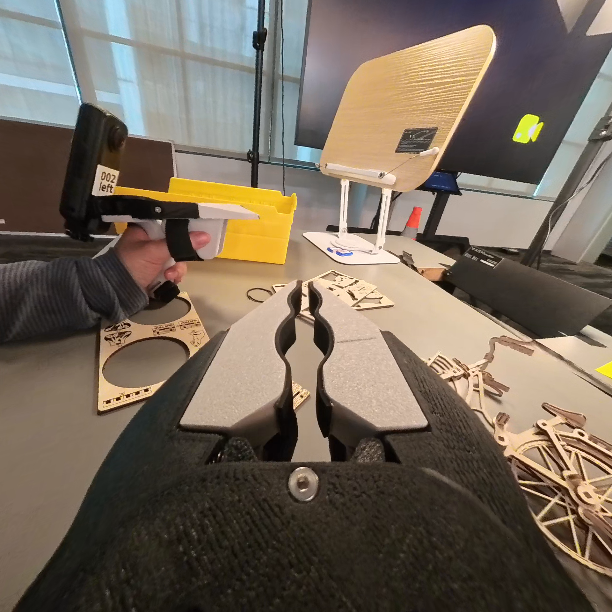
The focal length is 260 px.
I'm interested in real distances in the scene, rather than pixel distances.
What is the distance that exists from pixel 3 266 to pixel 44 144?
275.2 cm

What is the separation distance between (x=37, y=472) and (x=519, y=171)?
7.668 feet

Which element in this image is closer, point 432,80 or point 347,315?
point 347,315

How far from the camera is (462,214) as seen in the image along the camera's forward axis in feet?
11.095

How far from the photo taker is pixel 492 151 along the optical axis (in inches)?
60.70

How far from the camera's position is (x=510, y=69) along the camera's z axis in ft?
4.387

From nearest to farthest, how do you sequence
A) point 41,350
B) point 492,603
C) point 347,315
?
point 492,603
point 347,315
point 41,350

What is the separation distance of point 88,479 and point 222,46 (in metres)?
3.039

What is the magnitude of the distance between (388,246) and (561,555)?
63.2 cm

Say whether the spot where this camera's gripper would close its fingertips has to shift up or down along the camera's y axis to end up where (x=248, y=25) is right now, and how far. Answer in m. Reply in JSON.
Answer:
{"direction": "up", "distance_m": 2.271}

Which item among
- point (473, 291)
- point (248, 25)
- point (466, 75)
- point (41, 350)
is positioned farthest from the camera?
point (248, 25)

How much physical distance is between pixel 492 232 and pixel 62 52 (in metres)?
4.890

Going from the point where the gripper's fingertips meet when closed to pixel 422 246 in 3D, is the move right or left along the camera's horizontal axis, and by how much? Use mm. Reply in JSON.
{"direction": "right", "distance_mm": 335}

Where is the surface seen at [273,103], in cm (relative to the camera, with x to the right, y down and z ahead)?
(-30.4, -188.3, 238.6)

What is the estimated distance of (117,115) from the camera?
218.6 cm

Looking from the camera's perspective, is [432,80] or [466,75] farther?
[432,80]

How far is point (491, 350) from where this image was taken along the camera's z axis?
0.230 meters

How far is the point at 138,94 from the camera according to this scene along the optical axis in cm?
215.1

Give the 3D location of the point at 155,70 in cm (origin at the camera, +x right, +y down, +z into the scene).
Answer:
(-123.3, -192.7, 210.2)

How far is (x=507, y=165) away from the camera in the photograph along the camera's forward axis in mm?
1608

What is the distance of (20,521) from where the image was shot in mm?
129

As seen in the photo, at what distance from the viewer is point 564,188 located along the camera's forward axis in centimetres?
52.3

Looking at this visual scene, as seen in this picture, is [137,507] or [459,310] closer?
[137,507]

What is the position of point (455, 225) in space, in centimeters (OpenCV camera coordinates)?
(200.8, -107.4, 343.8)

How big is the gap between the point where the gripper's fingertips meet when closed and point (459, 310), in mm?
344

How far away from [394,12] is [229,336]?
172.7 cm

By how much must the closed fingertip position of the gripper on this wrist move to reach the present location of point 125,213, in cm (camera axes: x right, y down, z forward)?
(-17.3, -7.5, 9.3)
